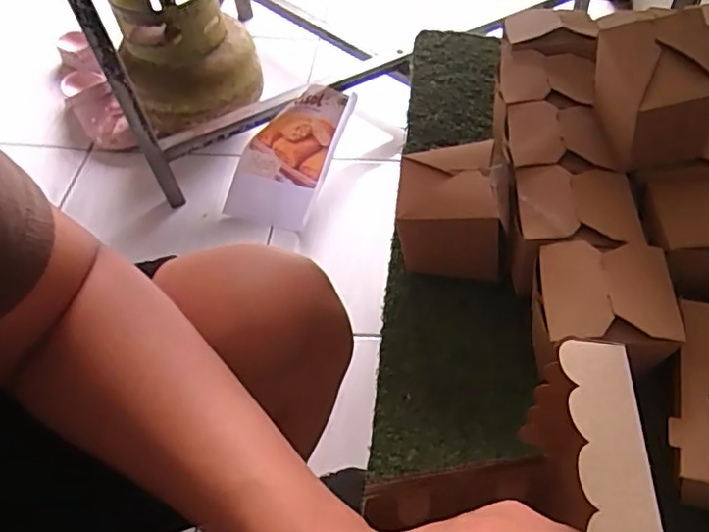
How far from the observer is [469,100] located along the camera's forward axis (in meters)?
0.671

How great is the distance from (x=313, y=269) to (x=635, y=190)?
274mm

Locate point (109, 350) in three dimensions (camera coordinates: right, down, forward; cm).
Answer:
(-12.8, 4.5, 34.4)

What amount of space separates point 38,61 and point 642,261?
192.5 centimetres

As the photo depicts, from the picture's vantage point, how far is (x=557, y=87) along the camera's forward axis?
0.531 meters

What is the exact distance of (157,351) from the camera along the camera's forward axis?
35.3cm

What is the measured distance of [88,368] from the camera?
1.131 ft

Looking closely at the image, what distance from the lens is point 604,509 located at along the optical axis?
21.3 cm

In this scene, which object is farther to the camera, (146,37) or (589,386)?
(146,37)

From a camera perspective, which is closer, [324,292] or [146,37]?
[324,292]

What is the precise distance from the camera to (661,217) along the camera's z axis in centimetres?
45.2

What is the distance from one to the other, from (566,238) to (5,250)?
1.137 feet

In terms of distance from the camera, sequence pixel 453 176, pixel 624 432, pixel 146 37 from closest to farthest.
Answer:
pixel 624 432 → pixel 453 176 → pixel 146 37

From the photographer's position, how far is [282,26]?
4.894ft

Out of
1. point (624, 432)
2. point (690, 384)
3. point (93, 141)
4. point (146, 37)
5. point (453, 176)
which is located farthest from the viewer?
point (93, 141)

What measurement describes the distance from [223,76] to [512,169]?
0.890 m

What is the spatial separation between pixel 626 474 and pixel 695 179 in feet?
1.145

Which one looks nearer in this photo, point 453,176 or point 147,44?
point 453,176

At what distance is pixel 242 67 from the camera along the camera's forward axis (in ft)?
3.950

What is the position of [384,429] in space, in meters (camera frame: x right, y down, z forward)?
(0.026, 0.123, 0.452)

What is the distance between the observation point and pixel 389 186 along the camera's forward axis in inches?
45.84

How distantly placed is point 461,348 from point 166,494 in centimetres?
24.5

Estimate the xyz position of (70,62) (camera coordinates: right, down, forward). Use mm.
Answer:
(-632, -464, 1464)
